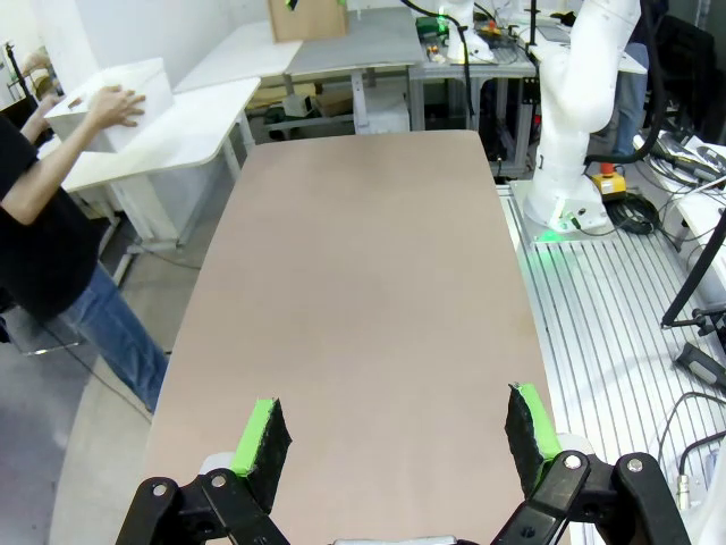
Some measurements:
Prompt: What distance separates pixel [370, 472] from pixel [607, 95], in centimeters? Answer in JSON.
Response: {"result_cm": 74.9}

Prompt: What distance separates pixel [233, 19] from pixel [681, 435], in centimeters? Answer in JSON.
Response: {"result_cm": 358.2}

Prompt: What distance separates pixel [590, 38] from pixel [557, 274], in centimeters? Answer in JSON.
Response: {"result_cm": 50.2}

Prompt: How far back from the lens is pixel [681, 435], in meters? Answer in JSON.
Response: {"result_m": 0.556}

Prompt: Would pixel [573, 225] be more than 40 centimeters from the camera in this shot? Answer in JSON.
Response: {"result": true}

